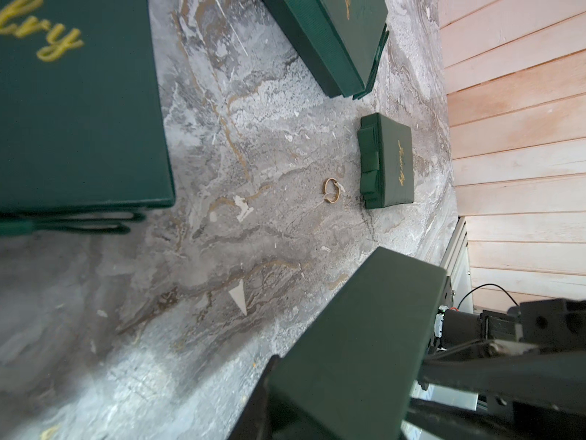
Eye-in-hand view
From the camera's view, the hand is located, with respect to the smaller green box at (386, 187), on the left.
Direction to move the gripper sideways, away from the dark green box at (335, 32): left.
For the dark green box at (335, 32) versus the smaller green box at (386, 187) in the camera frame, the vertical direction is up.
